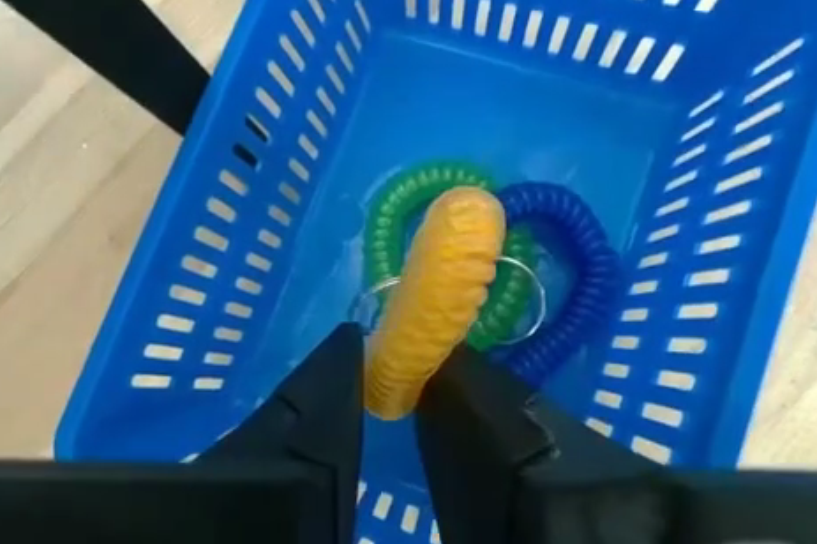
Considering only the image's vertical axis, the way the coil lies from the blue basket at 292,191 is down.
The sideways direction that takes the gripper away from the blue basket at 292,191 is right.
the depth move for the blue basket at 292,191 to reach the coil, relative to the camera, is closer
